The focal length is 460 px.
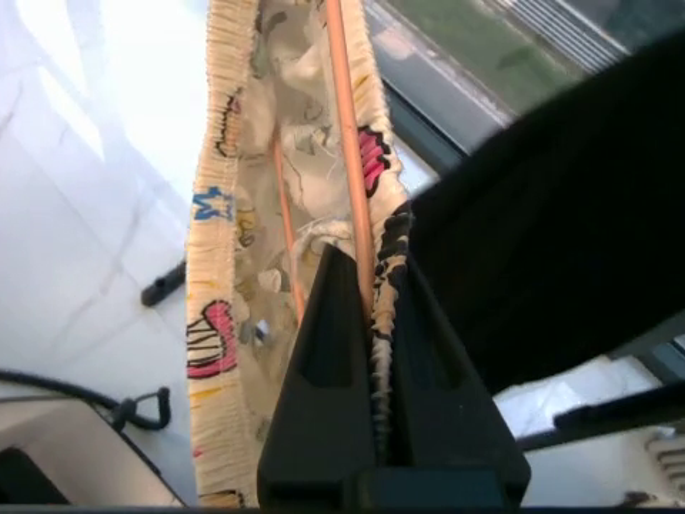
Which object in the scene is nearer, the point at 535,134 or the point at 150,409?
the point at 535,134

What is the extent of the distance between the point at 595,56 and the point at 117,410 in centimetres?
133.5

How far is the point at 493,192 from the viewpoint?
1.406ft

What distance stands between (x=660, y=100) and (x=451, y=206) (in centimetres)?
18.0

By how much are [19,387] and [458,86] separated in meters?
1.364

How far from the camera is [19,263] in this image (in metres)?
1.045

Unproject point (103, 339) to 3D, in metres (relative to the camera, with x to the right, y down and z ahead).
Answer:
(-0.547, 0.188, 1.024)

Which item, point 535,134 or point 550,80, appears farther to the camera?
point 550,80

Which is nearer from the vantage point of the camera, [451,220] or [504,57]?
[451,220]

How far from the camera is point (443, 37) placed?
1.333 metres

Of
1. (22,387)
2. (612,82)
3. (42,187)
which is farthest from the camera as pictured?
(42,187)

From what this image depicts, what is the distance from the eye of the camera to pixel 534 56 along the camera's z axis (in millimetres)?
1190

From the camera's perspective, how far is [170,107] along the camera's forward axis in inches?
54.62

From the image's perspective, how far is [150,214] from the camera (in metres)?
1.204

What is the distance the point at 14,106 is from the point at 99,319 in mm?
713

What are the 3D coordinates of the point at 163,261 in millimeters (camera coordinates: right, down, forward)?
(-457, 13, 1152)

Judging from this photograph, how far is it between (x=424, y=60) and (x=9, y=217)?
1.231m

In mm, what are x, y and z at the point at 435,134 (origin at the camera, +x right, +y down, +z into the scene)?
(305, -400, 1523)

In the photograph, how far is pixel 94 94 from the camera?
134.0cm

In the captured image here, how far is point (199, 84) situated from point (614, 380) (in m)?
1.527

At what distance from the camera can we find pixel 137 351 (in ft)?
3.389

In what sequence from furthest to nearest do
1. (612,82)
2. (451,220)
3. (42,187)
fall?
(42,187) > (451,220) > (612,82)

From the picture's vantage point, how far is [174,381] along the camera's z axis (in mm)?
1021
